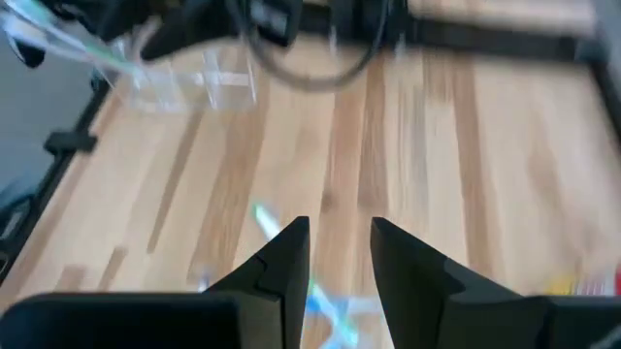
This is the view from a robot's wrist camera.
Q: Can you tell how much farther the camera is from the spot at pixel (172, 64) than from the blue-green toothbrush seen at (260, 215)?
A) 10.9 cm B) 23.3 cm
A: A
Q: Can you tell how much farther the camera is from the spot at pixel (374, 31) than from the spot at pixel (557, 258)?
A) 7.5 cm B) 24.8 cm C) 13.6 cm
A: C
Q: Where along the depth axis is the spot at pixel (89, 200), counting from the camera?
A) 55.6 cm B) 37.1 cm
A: B
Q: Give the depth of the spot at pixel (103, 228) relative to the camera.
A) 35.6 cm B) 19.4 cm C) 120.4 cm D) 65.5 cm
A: A
